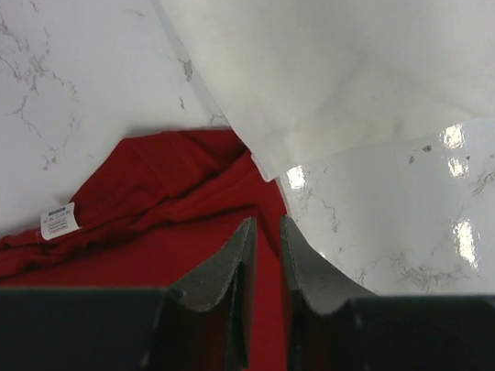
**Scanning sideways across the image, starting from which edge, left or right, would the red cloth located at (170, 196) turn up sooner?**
left

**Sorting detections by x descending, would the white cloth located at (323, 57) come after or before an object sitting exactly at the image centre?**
before

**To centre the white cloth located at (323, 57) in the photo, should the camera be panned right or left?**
right

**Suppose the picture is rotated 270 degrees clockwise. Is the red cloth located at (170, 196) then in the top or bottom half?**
bottom

